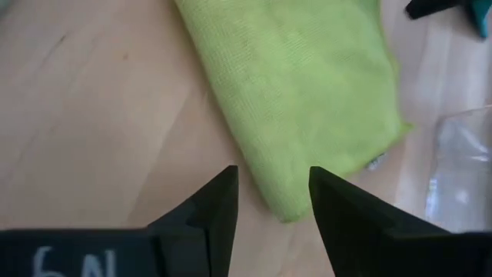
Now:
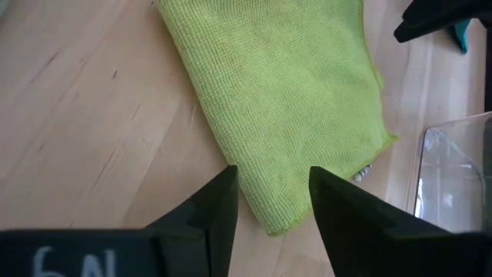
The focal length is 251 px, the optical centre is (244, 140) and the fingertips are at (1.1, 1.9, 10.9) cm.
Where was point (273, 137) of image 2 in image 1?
[286, 122]
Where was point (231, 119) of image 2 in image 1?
[244, 103]
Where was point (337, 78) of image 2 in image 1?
[350, 63]
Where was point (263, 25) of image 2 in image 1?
[276, 6]
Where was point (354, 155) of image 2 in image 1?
[367, 143]
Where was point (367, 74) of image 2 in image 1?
[381, 58]
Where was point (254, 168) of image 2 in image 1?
[266, 153]
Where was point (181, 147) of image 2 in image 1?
[193, 133]
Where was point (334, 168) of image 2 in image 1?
[346, 156]
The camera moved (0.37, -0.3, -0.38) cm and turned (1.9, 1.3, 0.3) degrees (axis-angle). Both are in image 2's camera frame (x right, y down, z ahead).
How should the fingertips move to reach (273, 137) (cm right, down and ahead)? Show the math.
Match in image 1: (286, 122)
Lens distortion: small
With the camera's turn undone = (286, 122) rotated by (-1.9, -1.3, -0.3) degrees = (280, 130)
Parallax in x = 280 − 273 = 7 px, too small to triangulate
Depth by eye ≈ 14.4 cm
Right of the camera = (x − centre x) × depth ÷ focal length = (273 − 244) × 14.4 ÷ 251 = 1.7 cm
Down from the camera = (y − centre y) × depth ÷ focal length = (137 − 140) × 14.4 ÷ 251 = -0.2 cm
From the fingertips = (right, down, depth) − fingertips = (1.7, -0.2, 14.4) − (1.1, 1.9, 10.9) = (0.6, -2.1, 3.5) cm
Between the fingers? no
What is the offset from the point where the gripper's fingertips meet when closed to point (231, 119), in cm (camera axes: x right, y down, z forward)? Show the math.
Match in image 1: (244, 103)
Lens distortion: small
With the camera's turn undone = (244, 103) rotated by (-1.9, -1.3, -0.3) degrees = (238, 111)
Parallax in y = 111 − 119 = -8 px, too small to triangulate
Depth by eye ≈ 13.2 cm
Right of the camera = (x − centre x) × depth ÷ focal length = (231 − 244) × 13.2 ÷ 251 = -0.7 cm
Down from the camera = (y − centre y) × depth ÷ focal length = (119 − 140) × 13.2 ÷ 251 = -1.1 cm
From the fingertips = (right, down, depth) − fingertips = (-0.7, -1.1, 13.2) − (1.1, 1.9, 10.9) = (-1.8, -3.0, 2.3) cm
Between the fingers? no
